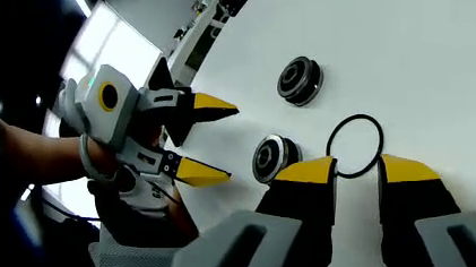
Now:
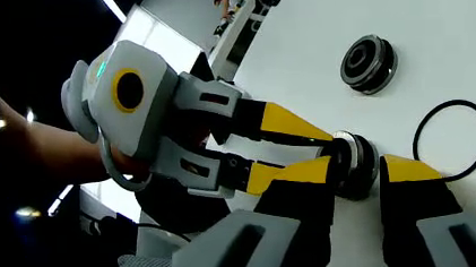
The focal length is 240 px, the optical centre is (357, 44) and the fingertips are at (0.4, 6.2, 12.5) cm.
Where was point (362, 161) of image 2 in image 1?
[286, 159]
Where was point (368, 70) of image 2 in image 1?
[297, 86]
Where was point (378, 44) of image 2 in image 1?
[307, 64]
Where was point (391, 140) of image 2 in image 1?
[311, 145]
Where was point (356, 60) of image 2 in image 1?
[289, 77]
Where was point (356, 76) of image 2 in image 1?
[288, 90]
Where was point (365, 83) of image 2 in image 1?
[295, 96]
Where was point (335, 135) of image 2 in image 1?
[268, 137]
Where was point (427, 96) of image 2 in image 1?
[343, 109]
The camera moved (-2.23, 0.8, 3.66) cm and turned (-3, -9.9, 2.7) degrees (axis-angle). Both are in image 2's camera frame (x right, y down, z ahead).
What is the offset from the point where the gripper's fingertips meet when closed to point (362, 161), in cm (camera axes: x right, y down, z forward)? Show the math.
Match in image 1: (286, 159)
Lens distortion: too large to triangulate
Depth ≈ 12.4 cm
Right of the camera ≈ 0.3 cm
Down from the camera ≈ 6.6 cm
From the fingertips = (right, down, depth) - fingertips = (0.3, 6.6, 12.4) - (0.4, 6.2, 12.5) = (-0.1, 0.4, -0.1) cm
Would closing now pinch that exact spot? yes
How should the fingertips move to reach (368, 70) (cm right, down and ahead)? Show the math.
Match in image 1: (297, 86)
Lens distortion: too large to triangulate
Depth ≈ 16.0 cm
Right of the camera = (x - centre x) × depth / focal length = (368 - 357) × 16.0 / 240 = 0.7 cm
Down from the camera = (y - centre y) × depth / focal length = (70 - 44) × 16.0 / 240 = 1.7 cm
From the fingertips = (right, down, depth) - fingertips = (0.7, 1.7, 16.0) - (0.4, 6.2, 12.5) = (0.3, -4.5, 3.5) cm
Would closing now pinch that exact spot? no
